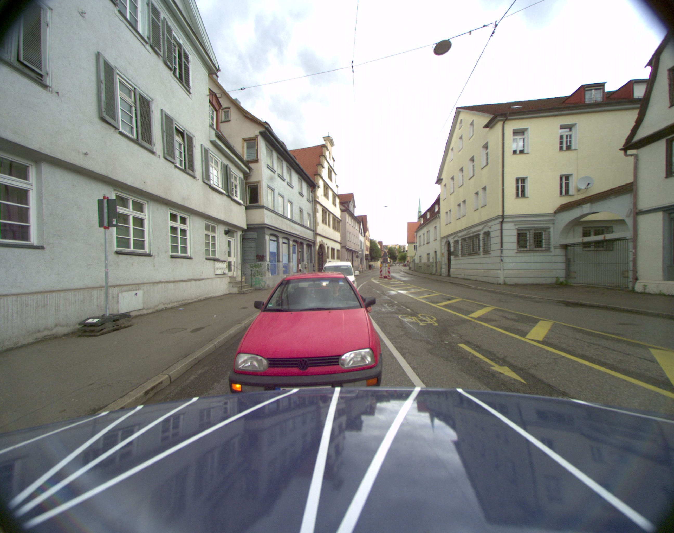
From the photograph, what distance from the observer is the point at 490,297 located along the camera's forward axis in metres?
11.6

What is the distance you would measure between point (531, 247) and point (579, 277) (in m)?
3.35

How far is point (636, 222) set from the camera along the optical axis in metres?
10.5

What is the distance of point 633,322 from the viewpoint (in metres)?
6.68

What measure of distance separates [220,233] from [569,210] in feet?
64.0

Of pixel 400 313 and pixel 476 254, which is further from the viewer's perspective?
pixel 476 254

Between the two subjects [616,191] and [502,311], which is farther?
[616,191]

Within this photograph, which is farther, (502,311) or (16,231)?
(502,311)

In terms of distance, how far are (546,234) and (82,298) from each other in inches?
865

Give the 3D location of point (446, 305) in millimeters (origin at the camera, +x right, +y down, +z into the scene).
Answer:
(4188, 1411, 9167)

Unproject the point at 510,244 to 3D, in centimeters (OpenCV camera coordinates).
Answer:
(1128, -160, 1547)

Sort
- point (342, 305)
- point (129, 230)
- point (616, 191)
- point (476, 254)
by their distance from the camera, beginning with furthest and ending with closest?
point (476, 254) > point (616, 191) > point (129, 230) > point (342, 305)

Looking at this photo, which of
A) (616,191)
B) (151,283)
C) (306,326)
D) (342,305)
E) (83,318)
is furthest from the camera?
(616,191)

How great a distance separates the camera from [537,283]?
50.0ft

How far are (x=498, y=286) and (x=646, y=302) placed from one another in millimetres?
6806

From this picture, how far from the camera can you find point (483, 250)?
1782cm

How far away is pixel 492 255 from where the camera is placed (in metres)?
16.5

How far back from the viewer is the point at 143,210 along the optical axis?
7130 millimetres

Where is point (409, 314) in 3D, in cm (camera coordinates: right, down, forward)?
(230, 148, 768)

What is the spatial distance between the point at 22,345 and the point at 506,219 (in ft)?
67.3

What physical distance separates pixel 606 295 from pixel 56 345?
61.1 feet

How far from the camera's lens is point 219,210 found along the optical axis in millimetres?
10906

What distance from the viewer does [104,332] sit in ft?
16.5
